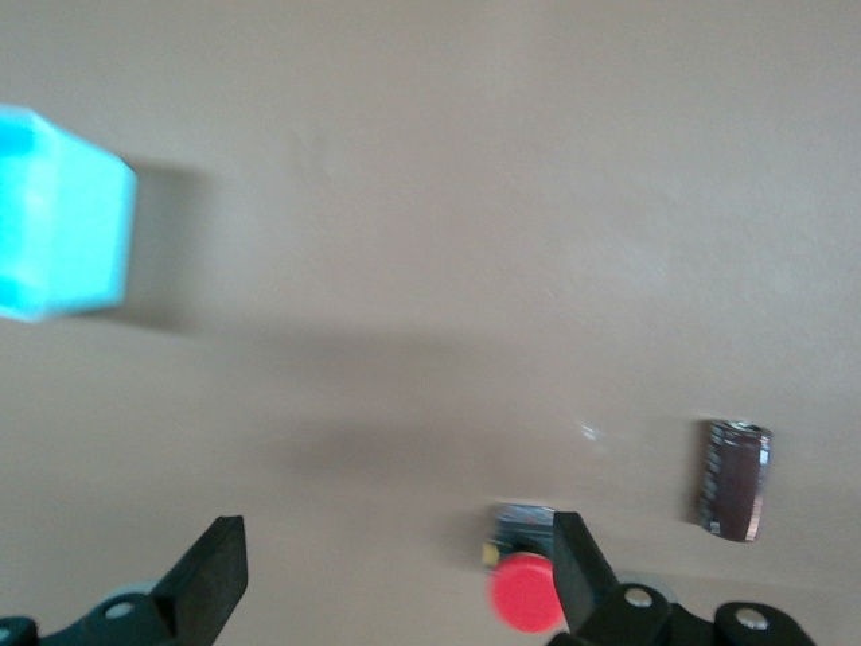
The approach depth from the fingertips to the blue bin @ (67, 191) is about 5.7 in.
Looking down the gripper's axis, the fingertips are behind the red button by 3.2 in.
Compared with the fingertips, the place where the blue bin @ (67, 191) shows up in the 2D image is higher.
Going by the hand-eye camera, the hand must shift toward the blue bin up.
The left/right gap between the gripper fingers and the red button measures 2.1 in right.
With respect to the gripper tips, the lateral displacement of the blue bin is 7.9 in left.
